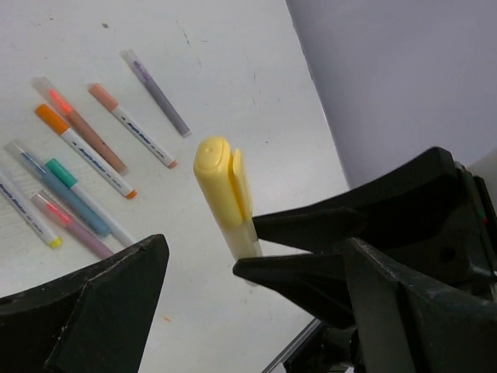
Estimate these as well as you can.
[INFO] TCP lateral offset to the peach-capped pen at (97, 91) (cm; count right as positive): -18
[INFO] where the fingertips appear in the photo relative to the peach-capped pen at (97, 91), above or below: below
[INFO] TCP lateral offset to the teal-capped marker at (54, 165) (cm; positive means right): -20
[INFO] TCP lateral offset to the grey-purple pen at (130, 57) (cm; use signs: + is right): -16
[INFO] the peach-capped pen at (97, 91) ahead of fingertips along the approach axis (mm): 238
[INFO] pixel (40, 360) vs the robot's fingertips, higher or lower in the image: lower
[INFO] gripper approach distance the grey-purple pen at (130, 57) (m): 0.30
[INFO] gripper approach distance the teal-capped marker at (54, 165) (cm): 15
